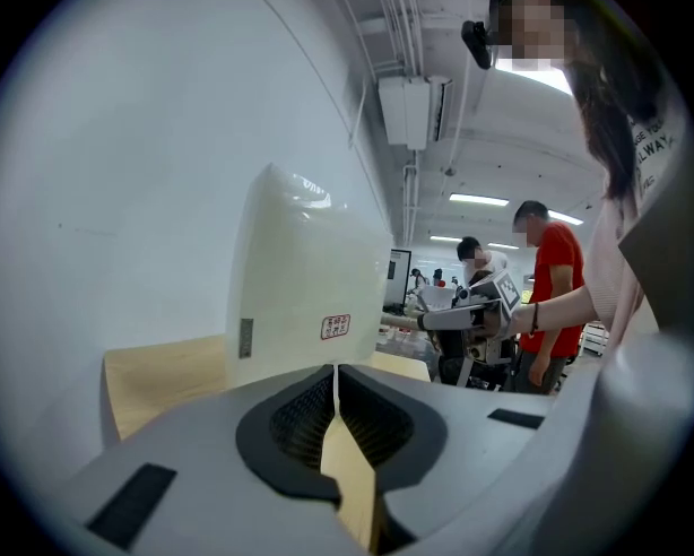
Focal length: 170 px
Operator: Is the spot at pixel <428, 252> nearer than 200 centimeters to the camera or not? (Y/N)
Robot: N
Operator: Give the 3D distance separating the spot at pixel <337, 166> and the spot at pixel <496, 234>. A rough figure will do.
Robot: about 544 centimeters
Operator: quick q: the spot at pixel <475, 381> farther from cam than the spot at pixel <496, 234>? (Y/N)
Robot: N
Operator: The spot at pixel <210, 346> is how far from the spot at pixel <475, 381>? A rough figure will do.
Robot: about 146 centimeters
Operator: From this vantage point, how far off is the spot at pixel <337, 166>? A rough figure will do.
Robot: about 101 centimeters
